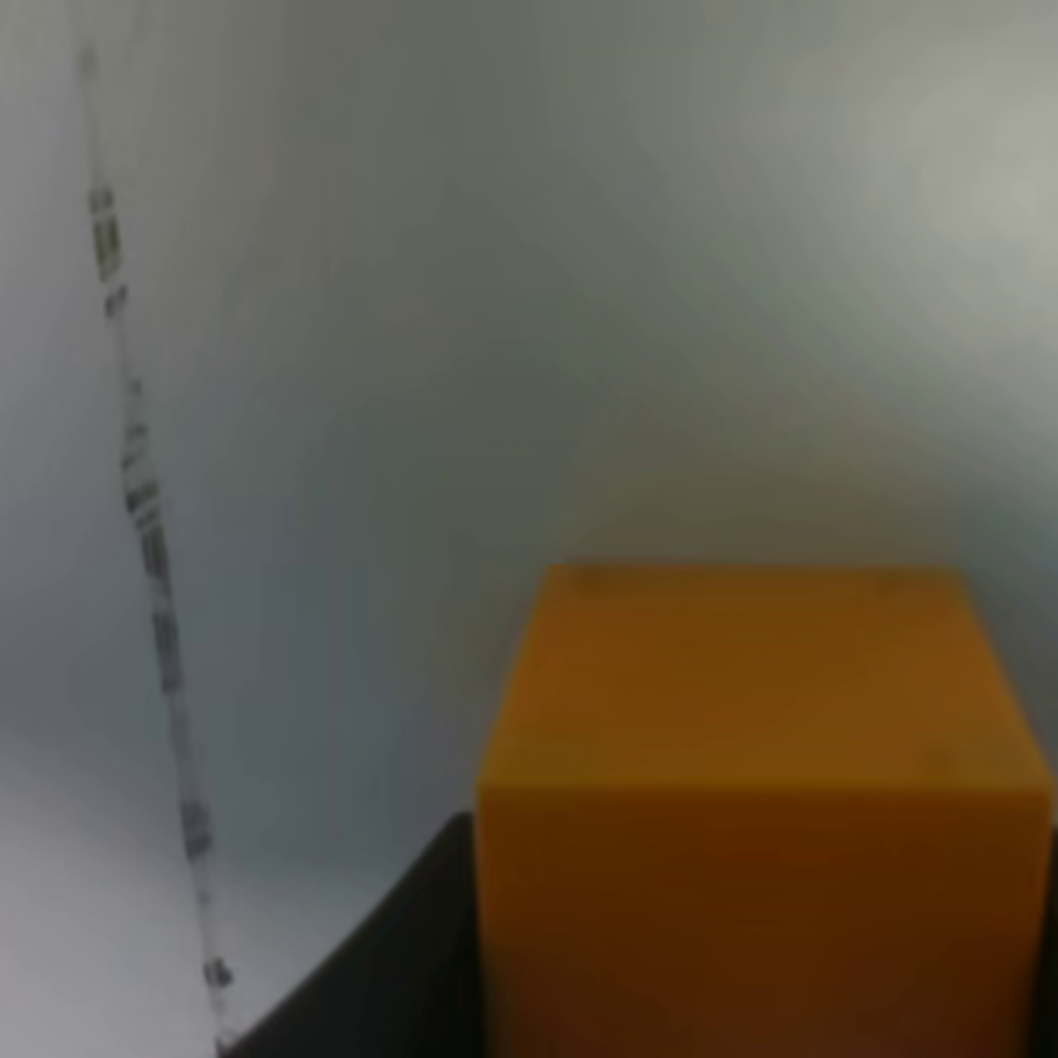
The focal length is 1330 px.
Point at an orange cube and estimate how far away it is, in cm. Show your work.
Pixel: (761, 796)
Edges: (477, 812), (1050, 812)
Size in pixels = 1050 − 477 = 573 px
Real size ≈ 4.1 cm
Depth = focal length × real size ÷ size in pixels = 1330 × 4.1 ÷ 573 = 9.5 cm
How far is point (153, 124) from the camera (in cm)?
11.7
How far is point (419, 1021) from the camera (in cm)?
8.7
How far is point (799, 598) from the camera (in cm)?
12.4
